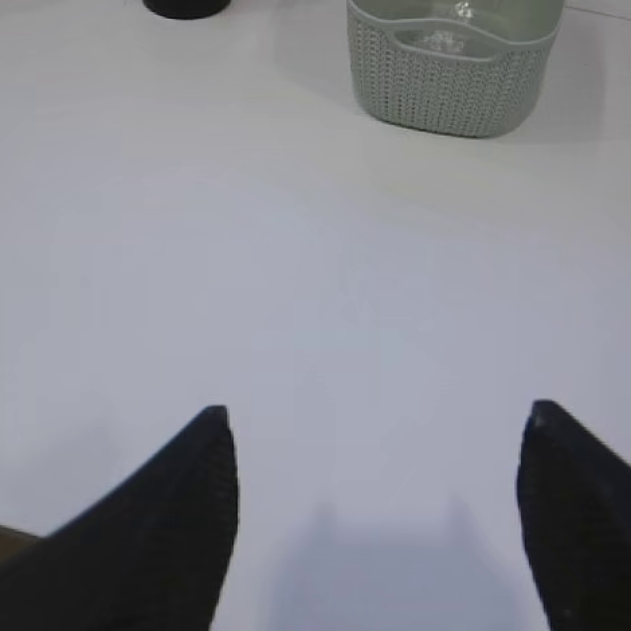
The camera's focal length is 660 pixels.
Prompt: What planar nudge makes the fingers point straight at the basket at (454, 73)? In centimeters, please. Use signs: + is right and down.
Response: +6.0, -1.7

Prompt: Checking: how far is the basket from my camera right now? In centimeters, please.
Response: 45.2

